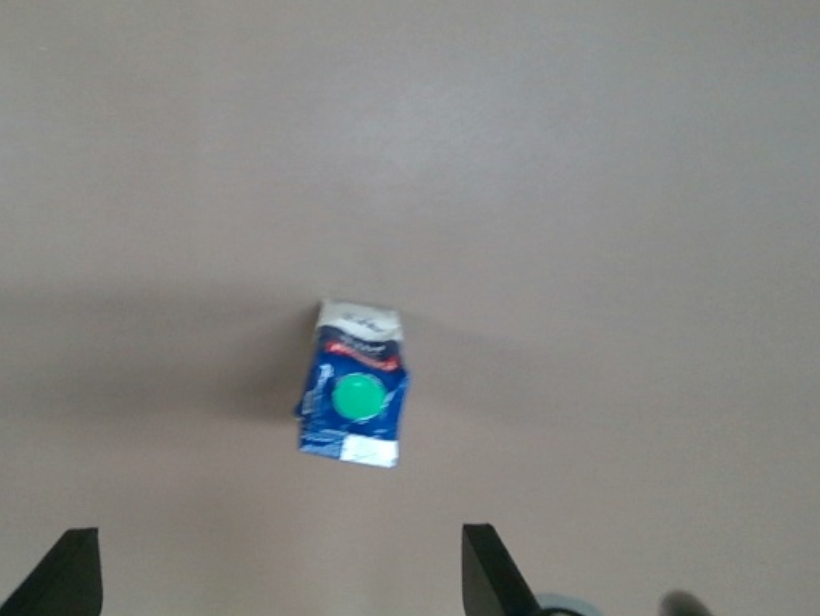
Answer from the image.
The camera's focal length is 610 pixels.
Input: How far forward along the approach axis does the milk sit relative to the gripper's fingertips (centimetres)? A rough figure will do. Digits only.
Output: 27
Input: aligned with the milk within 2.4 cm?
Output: No.
